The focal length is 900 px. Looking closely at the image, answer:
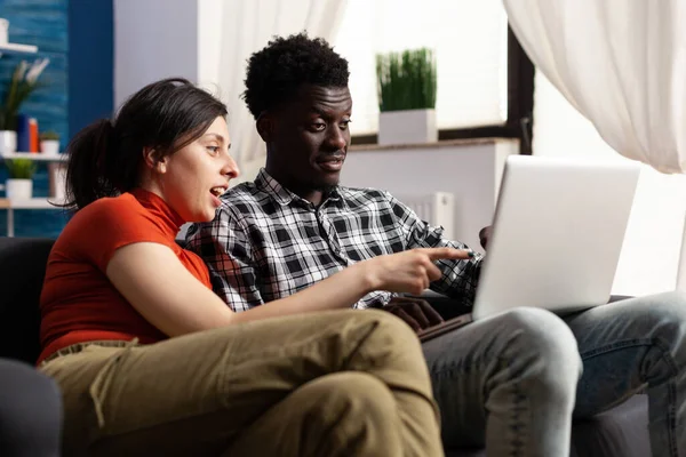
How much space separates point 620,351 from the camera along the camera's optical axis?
158 cm

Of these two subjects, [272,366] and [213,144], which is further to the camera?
[213,144]

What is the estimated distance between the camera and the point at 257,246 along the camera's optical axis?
1.75 meters

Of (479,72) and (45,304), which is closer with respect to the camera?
(45,304)

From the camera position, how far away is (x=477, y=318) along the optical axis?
1445mm

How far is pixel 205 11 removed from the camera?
12.7ft

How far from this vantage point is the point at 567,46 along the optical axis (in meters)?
2.73

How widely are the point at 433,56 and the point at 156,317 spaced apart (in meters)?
2.15

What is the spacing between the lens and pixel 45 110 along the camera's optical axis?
13.7ft

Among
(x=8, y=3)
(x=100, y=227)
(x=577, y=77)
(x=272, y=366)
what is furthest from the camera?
(x=8, y=3)

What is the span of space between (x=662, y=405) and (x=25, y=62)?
341 cm

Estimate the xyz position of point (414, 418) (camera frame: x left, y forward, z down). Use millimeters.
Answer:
(-87, 1088, 231)

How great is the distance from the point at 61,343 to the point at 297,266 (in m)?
0.55

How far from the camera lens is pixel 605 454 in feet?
5.17

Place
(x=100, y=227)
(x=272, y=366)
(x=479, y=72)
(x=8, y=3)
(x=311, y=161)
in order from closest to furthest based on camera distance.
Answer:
(x=272, y=366) < (x=100, y=227) < (x=311, y=161) < (x=479, y=72) < (x=8, y=3)

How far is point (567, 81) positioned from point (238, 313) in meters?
1.73

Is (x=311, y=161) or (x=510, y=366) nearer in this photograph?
(x=510, y=366)

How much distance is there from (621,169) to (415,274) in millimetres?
398

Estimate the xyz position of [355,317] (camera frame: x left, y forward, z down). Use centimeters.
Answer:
(-2, 116, 11)

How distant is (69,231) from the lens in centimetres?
140

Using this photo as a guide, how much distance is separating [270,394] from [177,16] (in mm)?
3124

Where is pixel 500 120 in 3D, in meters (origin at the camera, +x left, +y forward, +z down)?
(-0.57, 3.27, -0.39)

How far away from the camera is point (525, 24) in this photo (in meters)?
2.85
